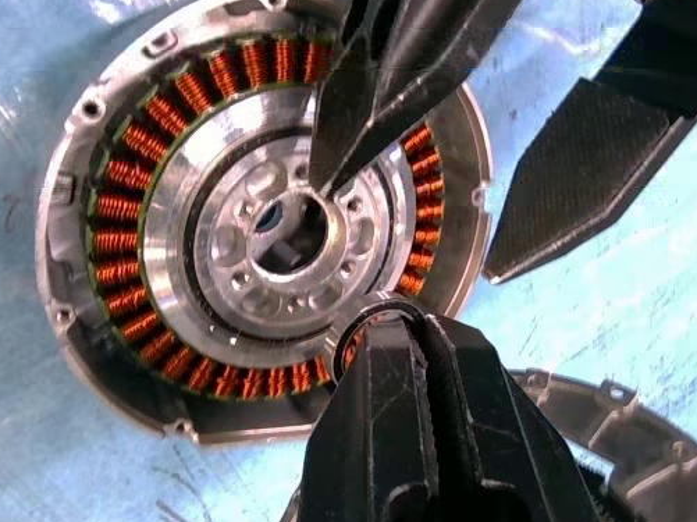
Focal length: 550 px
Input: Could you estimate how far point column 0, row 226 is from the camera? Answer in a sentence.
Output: Its depth is about 4 inches.
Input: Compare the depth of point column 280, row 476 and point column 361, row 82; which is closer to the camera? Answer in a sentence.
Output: Point column 361, row 82 is closest.
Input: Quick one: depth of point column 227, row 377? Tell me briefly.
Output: Depth: 5 inches.
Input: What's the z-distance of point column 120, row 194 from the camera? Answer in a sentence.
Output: The camera is 4 inches from point column 120, row 194.
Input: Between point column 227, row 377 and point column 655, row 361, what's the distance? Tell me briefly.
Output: Roughly 9 inches in a straight line.
